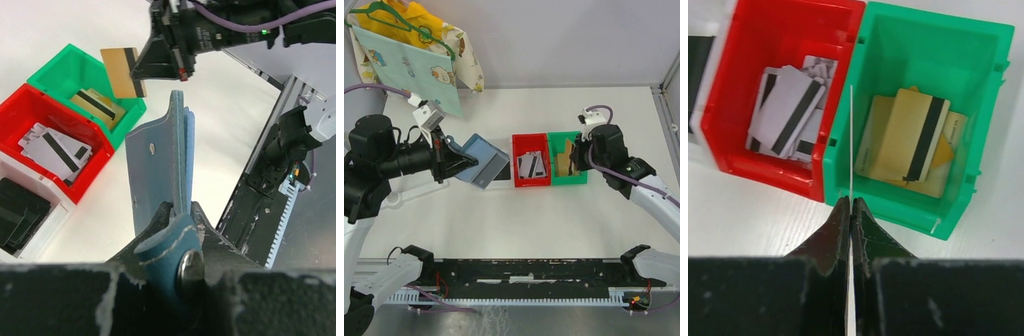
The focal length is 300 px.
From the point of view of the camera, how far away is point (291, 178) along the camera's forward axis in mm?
674

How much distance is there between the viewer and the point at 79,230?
506 millimetres

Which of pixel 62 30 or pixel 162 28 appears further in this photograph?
pixel 62 30

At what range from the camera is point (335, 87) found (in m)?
0.801

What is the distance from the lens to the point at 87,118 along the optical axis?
0.513 meters

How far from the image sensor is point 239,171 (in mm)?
646

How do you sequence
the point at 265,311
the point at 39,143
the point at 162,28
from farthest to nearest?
1. the point at 39,143
2. the point at 162,28
3. the point at 265,311

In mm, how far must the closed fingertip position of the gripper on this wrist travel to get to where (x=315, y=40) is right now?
303

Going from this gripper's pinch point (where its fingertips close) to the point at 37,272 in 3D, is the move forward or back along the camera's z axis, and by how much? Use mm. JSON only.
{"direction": "back", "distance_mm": 114}

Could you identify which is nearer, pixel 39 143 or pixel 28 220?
pixel 28 220

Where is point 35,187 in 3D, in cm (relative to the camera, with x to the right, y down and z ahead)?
(-20.2, 3.0, 47.4)

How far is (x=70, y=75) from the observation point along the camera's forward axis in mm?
616

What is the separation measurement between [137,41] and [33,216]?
0.474m

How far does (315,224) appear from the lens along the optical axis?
63.8 centimetres

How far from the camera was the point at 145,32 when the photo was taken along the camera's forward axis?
2.463ft

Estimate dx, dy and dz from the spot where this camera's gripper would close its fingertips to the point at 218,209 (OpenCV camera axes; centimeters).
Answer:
(9.4, 6.3, 44.4)

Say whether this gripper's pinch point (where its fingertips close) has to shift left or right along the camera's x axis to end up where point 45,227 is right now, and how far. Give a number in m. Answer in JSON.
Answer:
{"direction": "left", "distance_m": 0.187}

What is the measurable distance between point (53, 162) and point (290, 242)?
0.477 m

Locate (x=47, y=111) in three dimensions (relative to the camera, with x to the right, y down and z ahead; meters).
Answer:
(-0.206, -0.096, 0.529)

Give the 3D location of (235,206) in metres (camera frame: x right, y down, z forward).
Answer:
(0.137, 0.078, 0.604)

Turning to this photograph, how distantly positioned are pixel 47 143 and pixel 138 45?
0.343m

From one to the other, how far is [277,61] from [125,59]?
22.09 inches

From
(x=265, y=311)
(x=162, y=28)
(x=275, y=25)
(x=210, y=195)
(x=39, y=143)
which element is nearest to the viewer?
(x=265, y=311)

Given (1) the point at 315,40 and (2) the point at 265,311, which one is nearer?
(2) the point at 265,311

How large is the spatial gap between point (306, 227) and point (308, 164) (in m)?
0.159

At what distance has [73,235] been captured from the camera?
50.0cm

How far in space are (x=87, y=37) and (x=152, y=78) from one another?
1.099ft
